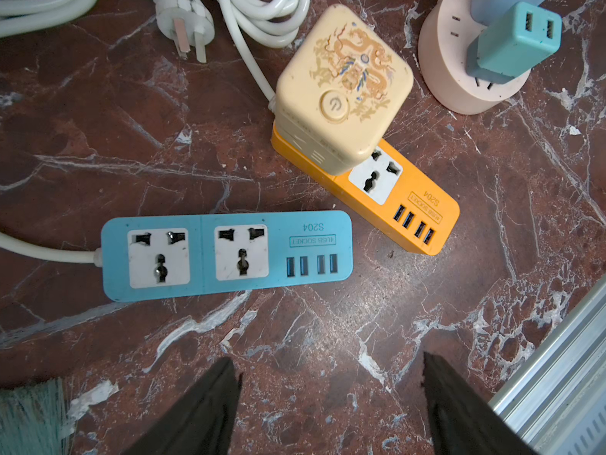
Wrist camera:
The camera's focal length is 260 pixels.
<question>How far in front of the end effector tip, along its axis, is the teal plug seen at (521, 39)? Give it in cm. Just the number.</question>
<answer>14.5</answer>
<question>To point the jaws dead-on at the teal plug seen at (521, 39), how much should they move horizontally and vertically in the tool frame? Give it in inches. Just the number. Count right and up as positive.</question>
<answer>5.1, 4.5</answer>
